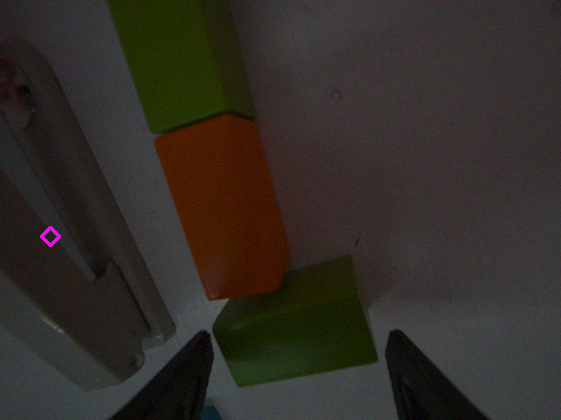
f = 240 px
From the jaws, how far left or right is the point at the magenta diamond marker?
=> 10.3 cm left
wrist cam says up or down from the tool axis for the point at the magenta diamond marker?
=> up
